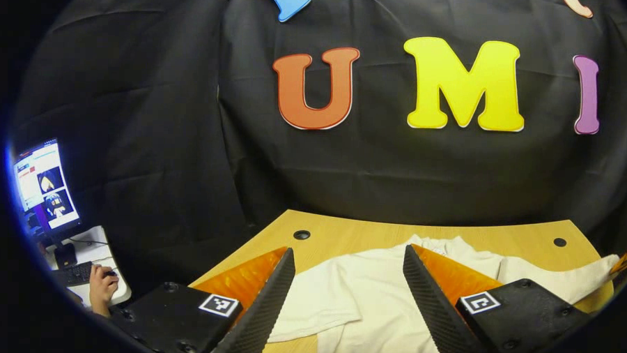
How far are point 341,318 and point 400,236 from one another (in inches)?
13.43

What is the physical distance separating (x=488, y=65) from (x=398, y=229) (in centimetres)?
60.3

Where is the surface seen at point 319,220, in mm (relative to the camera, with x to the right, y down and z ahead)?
(17, 174, 759)

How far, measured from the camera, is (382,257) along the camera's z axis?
508 millimetres

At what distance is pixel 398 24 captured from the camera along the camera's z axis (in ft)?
1.51

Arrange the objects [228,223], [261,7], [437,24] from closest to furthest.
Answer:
1. [437,24]
2. [261,7]
3. [228,223]

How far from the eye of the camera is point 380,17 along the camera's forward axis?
0.48 meters

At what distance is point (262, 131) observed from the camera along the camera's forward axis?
0.77 metres

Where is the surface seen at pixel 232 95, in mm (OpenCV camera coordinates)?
(-325, -342, 770)

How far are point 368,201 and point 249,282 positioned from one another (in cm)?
61.7

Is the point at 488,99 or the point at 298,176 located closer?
the point at 488,99

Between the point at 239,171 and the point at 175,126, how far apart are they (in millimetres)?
339

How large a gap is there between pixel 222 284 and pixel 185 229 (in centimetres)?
93.3

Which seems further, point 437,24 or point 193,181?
point 193,181

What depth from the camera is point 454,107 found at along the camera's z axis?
1.515 ft

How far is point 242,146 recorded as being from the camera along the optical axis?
0.86 m

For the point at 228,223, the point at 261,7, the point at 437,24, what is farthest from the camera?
the point at 228,223

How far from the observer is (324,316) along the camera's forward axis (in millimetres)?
354

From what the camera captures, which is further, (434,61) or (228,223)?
(228,223)

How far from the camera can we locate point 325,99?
2.116 ft

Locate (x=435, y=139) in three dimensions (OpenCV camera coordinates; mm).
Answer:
(320, -110, 516)

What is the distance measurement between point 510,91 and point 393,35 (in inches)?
14.73

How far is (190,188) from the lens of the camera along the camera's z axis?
2.701ft
